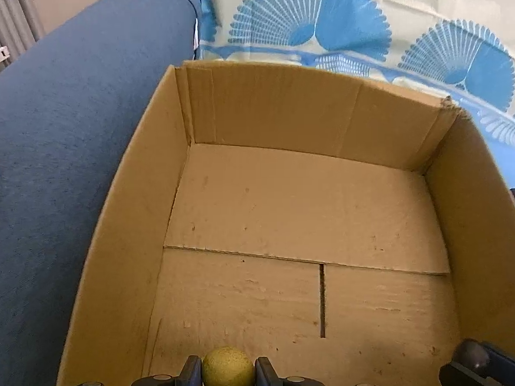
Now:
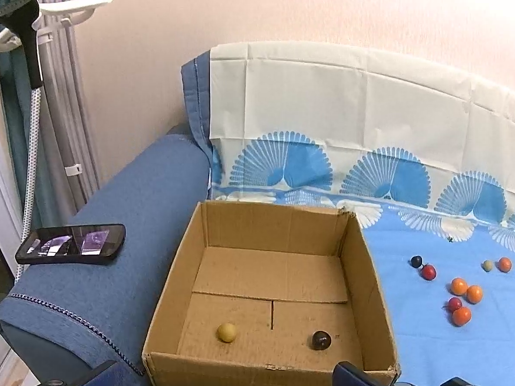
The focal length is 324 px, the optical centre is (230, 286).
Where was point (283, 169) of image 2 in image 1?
[315, 23]
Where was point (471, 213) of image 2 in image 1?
out of view
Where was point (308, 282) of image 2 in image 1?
[382, 223]
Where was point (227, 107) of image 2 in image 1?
out of view
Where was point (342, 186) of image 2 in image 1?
[403, 58]
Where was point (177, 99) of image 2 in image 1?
out of view
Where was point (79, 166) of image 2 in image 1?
[4, 50]
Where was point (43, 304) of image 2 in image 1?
out of view
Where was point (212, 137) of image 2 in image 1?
out of view
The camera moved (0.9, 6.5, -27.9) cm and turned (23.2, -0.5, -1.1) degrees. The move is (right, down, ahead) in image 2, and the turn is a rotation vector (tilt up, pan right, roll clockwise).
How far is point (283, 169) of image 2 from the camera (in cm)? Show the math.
Match in image 1: (315, 23)
Lens distortion: too large to triangulate
Estimated depth ≈ 79.2 cm
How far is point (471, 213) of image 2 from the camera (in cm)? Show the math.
Match in image 1: out of view, so can't triangulate
Estimated depth ≈ 74.8 cm
